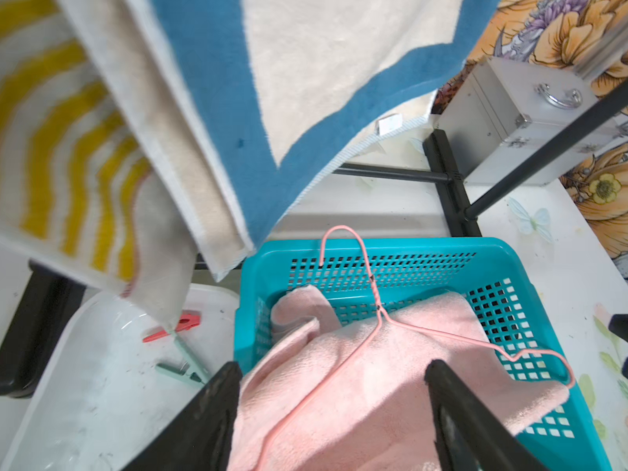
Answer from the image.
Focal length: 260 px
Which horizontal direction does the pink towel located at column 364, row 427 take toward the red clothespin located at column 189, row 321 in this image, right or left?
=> left
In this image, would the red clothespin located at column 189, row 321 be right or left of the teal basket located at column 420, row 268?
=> left
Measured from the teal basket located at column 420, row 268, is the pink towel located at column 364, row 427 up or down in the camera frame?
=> down
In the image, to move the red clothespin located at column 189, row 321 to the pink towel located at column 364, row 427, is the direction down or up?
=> down
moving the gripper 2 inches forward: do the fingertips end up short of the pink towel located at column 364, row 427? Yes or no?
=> Yes.
